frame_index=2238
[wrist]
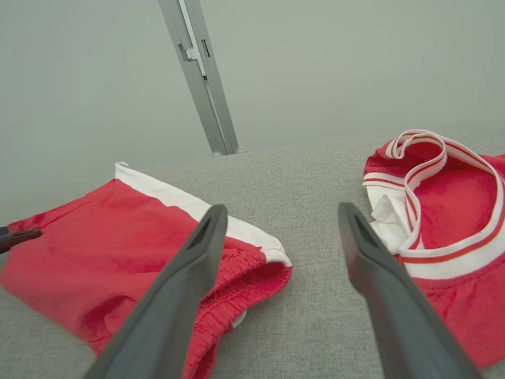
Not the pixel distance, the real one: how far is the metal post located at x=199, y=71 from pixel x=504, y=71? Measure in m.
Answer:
0.683
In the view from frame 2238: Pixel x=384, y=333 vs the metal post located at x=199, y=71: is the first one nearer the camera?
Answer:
Yes
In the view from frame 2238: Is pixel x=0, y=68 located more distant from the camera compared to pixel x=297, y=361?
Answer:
Yes
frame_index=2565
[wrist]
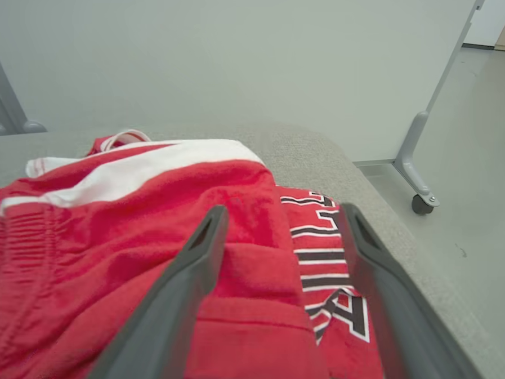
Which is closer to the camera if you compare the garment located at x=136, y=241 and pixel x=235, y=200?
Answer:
garment located at x=136, y=241
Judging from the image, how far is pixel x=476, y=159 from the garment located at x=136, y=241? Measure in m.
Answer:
1.337
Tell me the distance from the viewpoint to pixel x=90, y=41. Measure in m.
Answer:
0.515
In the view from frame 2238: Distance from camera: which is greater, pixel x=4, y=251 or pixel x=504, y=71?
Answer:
pixel x=504, y=71
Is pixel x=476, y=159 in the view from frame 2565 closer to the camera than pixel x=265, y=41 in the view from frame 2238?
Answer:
No
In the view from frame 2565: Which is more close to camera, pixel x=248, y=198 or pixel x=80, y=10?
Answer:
pixel x=248, y=198
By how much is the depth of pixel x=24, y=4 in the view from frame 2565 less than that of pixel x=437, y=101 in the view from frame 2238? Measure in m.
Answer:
0.151
